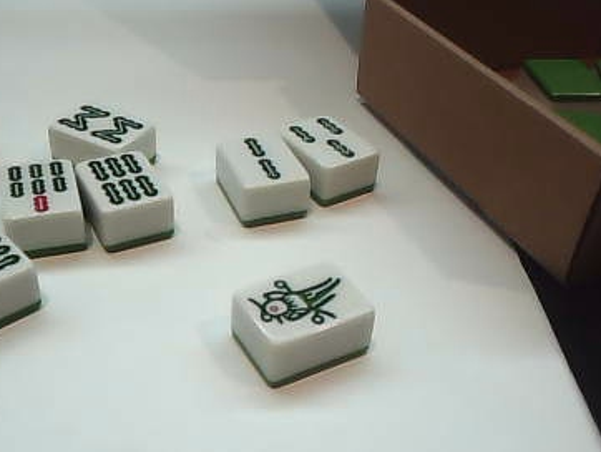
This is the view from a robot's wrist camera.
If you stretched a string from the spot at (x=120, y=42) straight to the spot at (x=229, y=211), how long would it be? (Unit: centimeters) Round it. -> I get 21 cm.
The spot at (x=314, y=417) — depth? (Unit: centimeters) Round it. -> 26 cm.
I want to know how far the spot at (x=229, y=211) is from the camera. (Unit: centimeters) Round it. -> Around 35 cm.
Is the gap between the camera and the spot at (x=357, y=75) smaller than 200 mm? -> nope
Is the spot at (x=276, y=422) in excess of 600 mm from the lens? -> nope
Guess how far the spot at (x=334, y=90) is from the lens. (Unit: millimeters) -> Its depth is about 460 mm.
